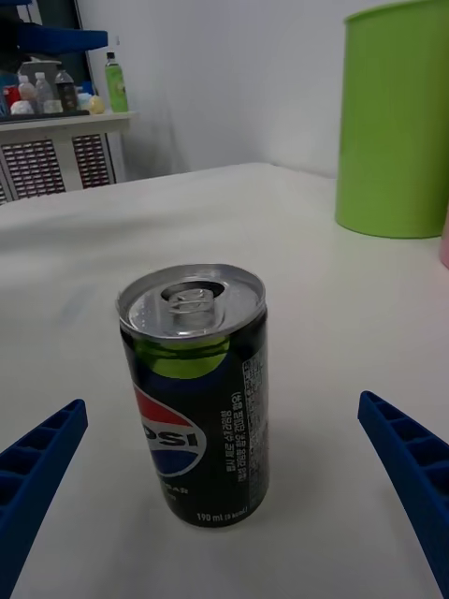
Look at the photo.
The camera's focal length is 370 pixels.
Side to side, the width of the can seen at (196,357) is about 0.047 m.
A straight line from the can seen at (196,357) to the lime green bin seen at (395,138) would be 0.372 m long.
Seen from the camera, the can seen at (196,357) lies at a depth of 0.110 m.
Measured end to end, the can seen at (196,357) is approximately 0.110 m.
